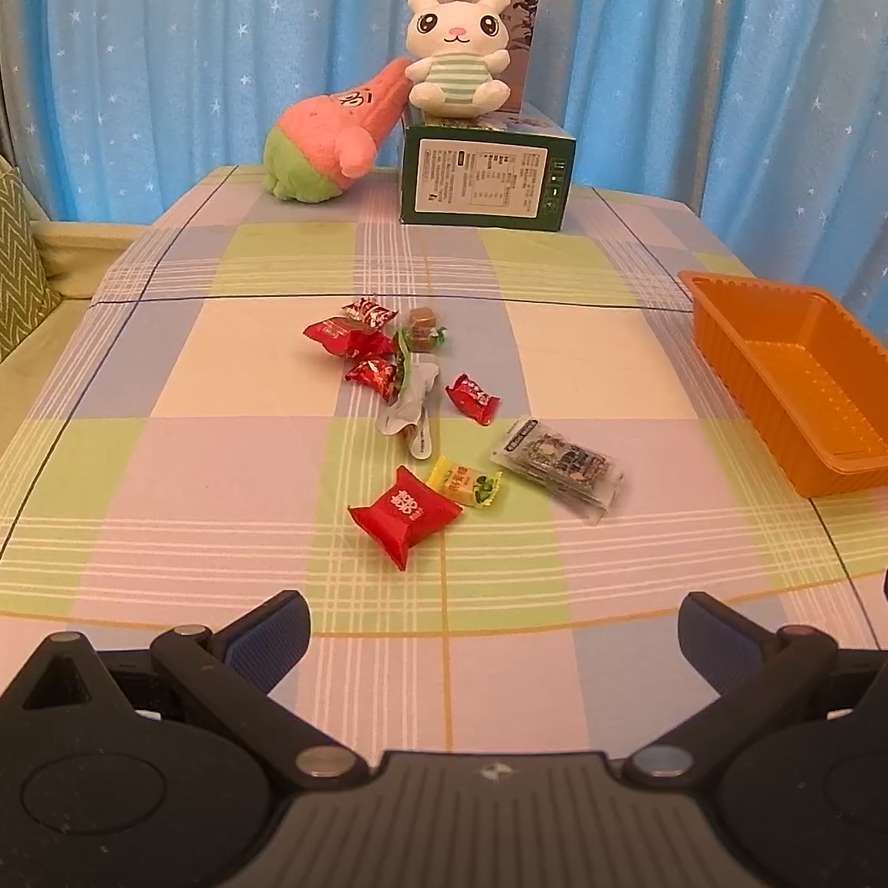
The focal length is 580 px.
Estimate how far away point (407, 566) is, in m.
0.33
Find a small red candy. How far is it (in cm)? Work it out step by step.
Position in the image: (472, 398)
Edge pixels: (451, 383), (493, 416)
Apparent span = sqrt((493 - 451)**2 + (416 - 383)**2) = 53 px
Actual span ~ 4.0 cm
Depth = focal length * actual span / apparent span = 580 * 4.0 / 53 = 43.8 cm
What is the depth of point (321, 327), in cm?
43.7
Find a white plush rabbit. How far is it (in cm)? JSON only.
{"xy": [458, 38], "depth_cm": 54.8}
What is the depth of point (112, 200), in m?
1.08
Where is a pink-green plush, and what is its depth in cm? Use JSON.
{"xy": [328, 143], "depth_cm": 62.2}
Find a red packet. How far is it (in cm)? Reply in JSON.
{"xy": [403, 515], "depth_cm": 32.5}
